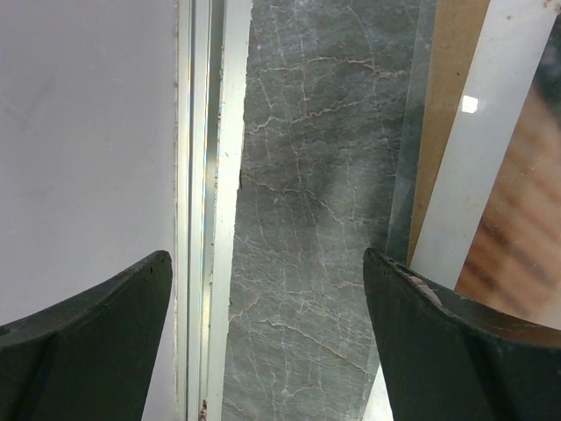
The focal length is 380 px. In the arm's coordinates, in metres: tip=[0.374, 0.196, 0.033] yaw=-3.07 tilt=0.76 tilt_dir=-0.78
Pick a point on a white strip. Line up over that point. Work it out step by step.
White strip: pixel (520, 19)
Where the gripper would land: (294, 238)
Error right in the picture ≈ 0.070 m
Error up in the picture ≈ 0.082 m
Picture right, in the arm's axes = (cos(yaw), sin(yaw)) = (cos(-3.07), sin(-3.07)) = (-0.997, -0.072)
Picture up, in the arm's axes = (-sin(yaw), cos(yaw)) = (0.072, -0.997)
Move = error right × picture right + error up × picture up = 0.070 × (-0.997, -0.072) + 0.082 × (0.072, -0.997) = (-0.064, -0.087) m
Goal = tip + move = (0.374, 0.196) + (-0.064, -0.087) = (0.310, 0.109) m
Length of the move = √((-0.064)² + (-0.087)²) = 0.108 m
Lined up before the move (within 0.02 m)? 0.108 ≥ 0.02, so no
